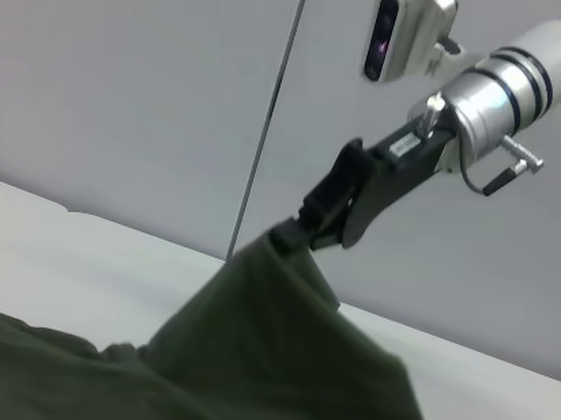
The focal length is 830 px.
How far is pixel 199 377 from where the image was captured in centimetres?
53.8

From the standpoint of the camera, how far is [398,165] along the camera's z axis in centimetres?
53.0

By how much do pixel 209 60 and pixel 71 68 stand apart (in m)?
0.154

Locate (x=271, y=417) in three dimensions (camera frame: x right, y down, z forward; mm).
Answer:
(-5, 133, 524)

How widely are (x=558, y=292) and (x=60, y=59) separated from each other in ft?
1.819

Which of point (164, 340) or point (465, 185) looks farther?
point (465, 185)

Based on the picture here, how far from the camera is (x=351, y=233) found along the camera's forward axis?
568 mm

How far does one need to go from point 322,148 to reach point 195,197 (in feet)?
0.468

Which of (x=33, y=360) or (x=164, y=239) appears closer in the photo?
(x=33, y=360)

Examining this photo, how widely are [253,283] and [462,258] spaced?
32.8cm

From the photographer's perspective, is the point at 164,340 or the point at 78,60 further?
the point at 78,60

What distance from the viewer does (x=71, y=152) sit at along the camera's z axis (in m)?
0.895

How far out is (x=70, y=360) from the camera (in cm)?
49.6

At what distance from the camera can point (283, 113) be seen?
2.753ft

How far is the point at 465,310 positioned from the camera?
81.7 centimetres

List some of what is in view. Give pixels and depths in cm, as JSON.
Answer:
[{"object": "grey panelled wall", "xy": [127, 67], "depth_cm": 87.0}]

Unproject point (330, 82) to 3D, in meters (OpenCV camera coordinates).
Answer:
(0.048, -0.124, 0.826)

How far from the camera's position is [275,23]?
2.728 feet
